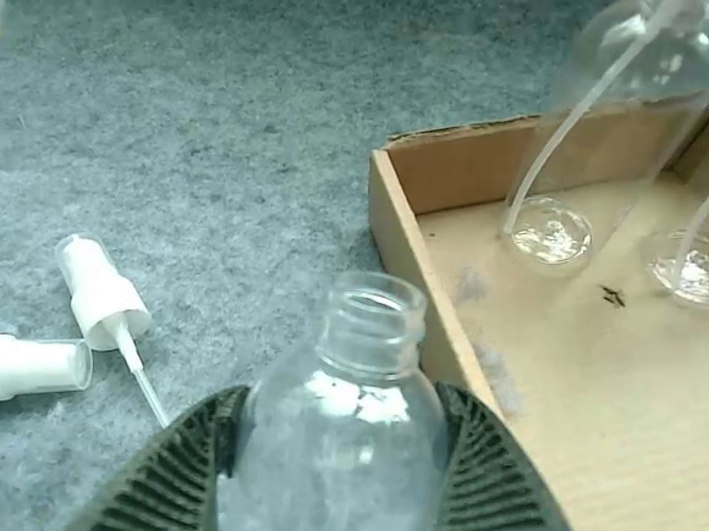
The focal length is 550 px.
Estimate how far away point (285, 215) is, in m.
0.23
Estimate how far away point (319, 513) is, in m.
0.09
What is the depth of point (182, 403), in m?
0.19
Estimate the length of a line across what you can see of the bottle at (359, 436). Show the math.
Actual size: about 4.0 cm
Endpoints: (241, 420), (447, 449)
Apparent size = sqrt((447 - 241)^2 + (449 - 420)^2) = 208 px
